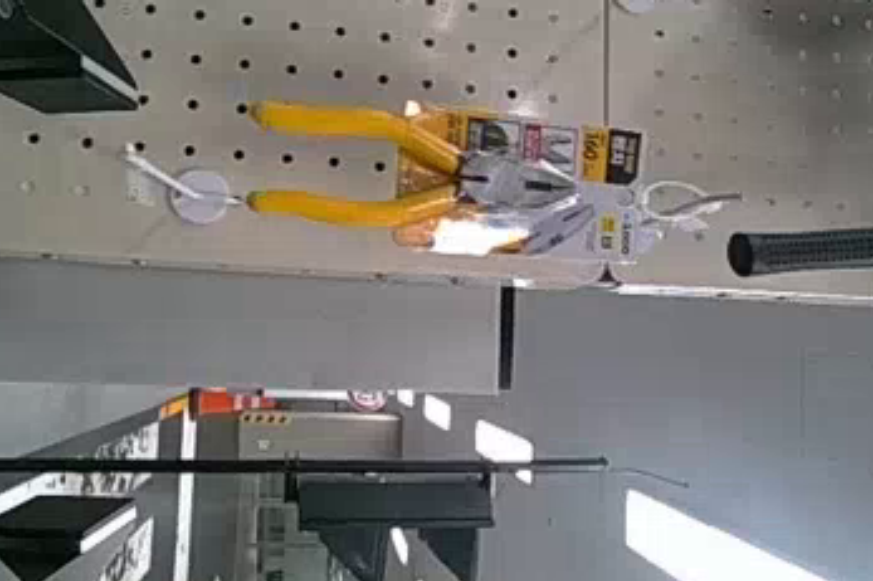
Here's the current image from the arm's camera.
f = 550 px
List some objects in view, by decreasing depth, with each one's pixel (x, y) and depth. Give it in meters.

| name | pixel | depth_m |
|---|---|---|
| white round security tag | [210, 202] | 0.325 |
| yellow handled pliers | [486, 179] | 0.263 |

